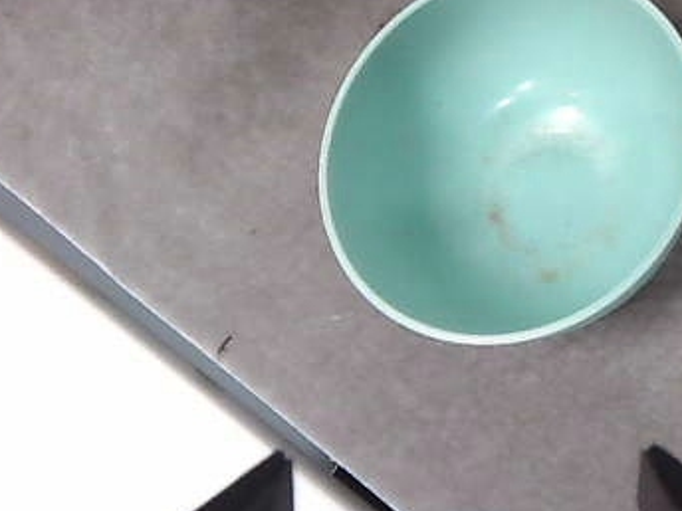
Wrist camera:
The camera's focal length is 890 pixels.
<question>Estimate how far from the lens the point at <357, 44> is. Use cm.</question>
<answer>approx. 36.4 centimeters</answer>
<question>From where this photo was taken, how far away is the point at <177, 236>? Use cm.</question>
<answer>approx. 38.2 centimeters</answer>
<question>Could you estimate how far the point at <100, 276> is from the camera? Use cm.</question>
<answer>approx. 40.0 centimeters</answer>
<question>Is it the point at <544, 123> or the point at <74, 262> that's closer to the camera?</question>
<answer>the point at <544, 123></answer>
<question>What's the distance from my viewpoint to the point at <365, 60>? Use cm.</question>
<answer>approx. 29.0 centimeters</answer>
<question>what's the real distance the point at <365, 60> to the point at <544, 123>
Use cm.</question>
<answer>approx. 6.9 centimeters</answer>
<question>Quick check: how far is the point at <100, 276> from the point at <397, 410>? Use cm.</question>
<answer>approx. 15.4 centimeters</answer>
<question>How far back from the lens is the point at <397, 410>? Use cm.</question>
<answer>approx. 31.8 centimeters</answer>
